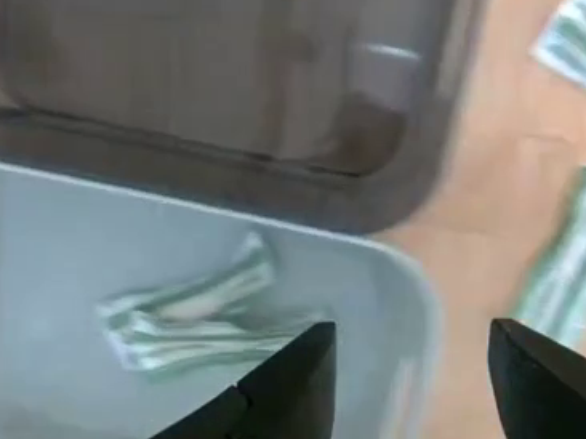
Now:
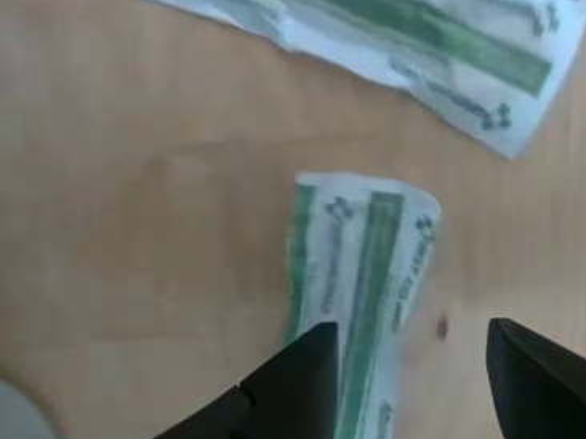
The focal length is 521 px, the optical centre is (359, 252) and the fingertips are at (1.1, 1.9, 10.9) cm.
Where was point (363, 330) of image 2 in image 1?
out of view
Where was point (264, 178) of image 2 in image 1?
[572, 159]
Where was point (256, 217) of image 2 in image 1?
[560, 178]
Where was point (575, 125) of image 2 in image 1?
out of view
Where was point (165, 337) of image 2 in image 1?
[486, 234]
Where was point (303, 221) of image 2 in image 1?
[584, 185]
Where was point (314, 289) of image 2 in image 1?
[580, 221]
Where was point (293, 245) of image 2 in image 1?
[574, 197]
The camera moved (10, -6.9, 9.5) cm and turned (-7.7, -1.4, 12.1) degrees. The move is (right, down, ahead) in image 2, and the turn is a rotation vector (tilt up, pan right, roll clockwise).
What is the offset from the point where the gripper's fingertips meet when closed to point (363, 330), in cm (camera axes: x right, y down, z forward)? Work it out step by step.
Match in image 1: out of view, so can't triangulate
Depth by eye ~ 12.0 cm
Right of the camera = (x - centre x) * depth / focal length = (363 - 359) * 12.0 / 521 = 0.1 cm
Down from the camera = (y - centre y) * depth / focal length = (330 - 252) * 12.0 / 521 = 1.8 cm
From the fingertips = (right, down, depth) - fingertips = (0.1, 1.8, 12.0) - (1.1, 1.9, 10.9) = (-1.0, -0.1, 1.1) cm
If I closed now, would that point be between the fingertips? maybe
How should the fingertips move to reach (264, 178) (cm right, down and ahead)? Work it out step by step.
Match in image 1: (572, 159)
Lens distortion: small
Without the rotation = (572, 159) rotated by (7.7, 1.4, -12.1) degrees = (563, 37)
Parallax in x = 563 - 264 = 299 px
Pixels from centre = 563 - 359 = 204 px
Depth = (focal length * move right - pixels from centre * move ahead) / parallax = (521 * 10 - 204 * 9.5) / 299 = (5210 - 1938) / 299 = 3272 / 299 = 10.9 cm
Right of the camera = (x - centre x) * depth / focal length = (264 - 359) * 10.9 / 521 = -2.0 cm
Down from the camera = (y - centre y) * depth / focal length = (178 - 252) * 10.9 / 521 = -1.5 cm
From the fingertips = (right, down, depth) - fingertips = (-2.0, -1.5, 10.9) - (1.1, 1.9, 10.9) = (-3.1, -3.4, 0.0) cm
If I closed now, would that point be between the fingertips? no
